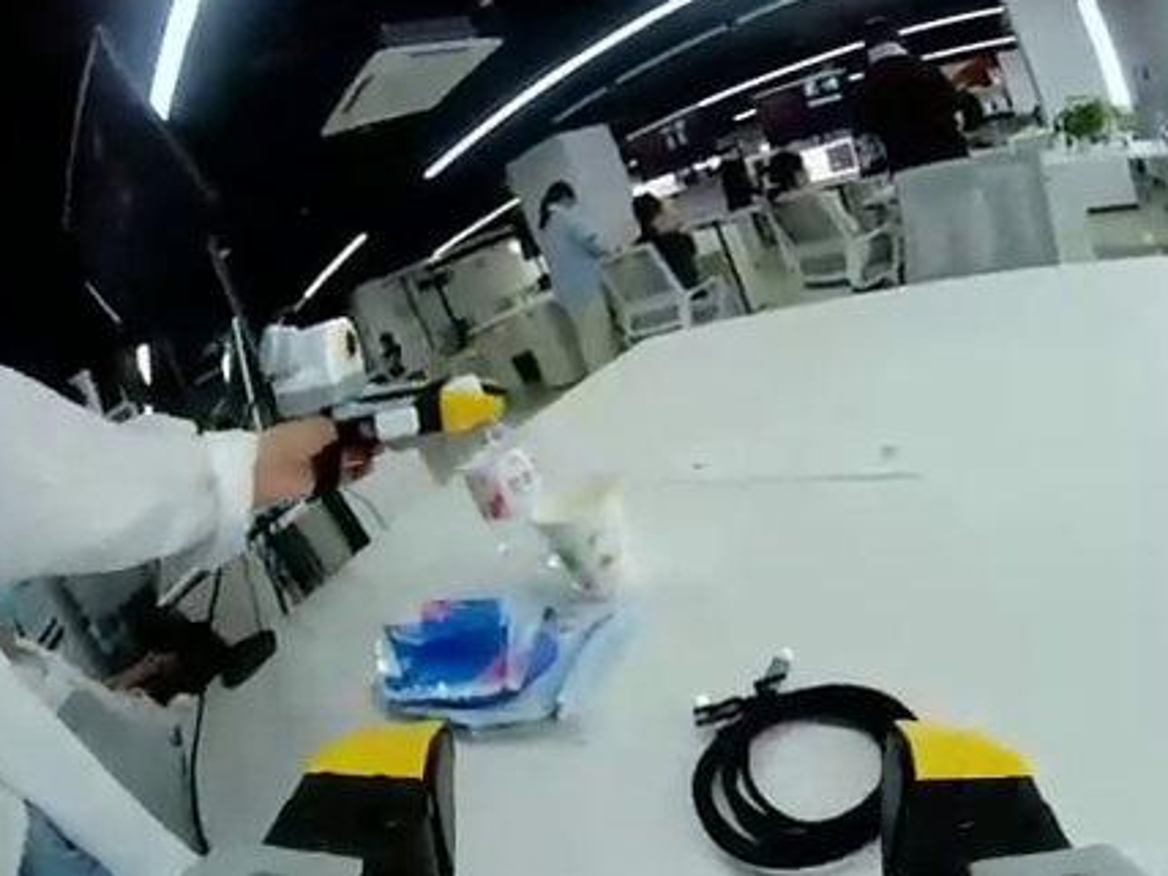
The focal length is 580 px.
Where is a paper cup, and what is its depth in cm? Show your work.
Pixel: (579, 519)
Edges: (578, 489), (578, 582)
Size in the image = 582 − 489 = 93 px
True size ≈ 7.2 cm
Depth = focal length × true size ÷ size in the image = 580 × 7.2 ÷ 93 = 44.9 cm
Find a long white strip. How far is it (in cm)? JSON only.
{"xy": [645, 20], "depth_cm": 339.0}
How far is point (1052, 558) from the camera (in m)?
0.285
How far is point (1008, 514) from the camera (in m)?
0.337
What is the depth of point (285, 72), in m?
2.116
